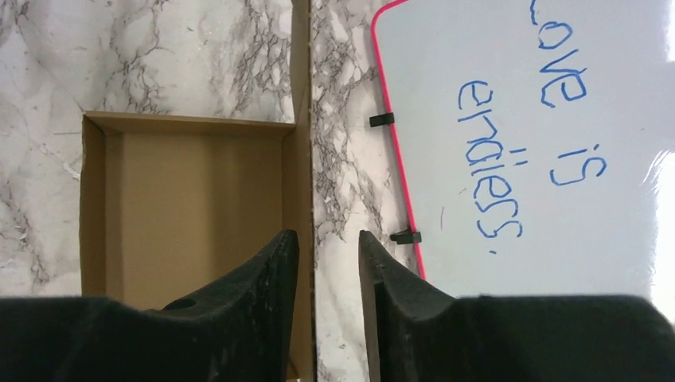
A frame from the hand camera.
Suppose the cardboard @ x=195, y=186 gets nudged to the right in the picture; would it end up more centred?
Yes.

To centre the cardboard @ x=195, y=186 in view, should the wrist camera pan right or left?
Left.

